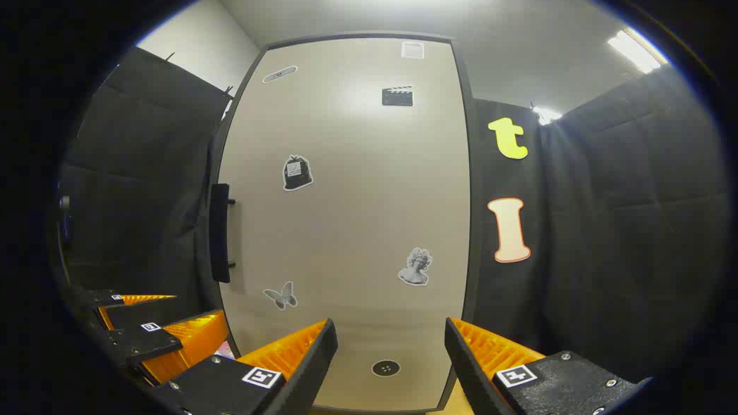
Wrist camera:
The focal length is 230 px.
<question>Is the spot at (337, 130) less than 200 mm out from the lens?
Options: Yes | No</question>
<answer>No</answer>
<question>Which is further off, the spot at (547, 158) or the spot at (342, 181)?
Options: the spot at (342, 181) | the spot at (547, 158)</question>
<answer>the spot at (547, 158)</answer>
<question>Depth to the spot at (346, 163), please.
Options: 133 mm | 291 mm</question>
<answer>291 mm</answer>
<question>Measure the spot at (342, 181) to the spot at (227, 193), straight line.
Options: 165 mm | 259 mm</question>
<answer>165 mm</answer>
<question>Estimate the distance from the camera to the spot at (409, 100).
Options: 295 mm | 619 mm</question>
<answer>295 mm</answer>
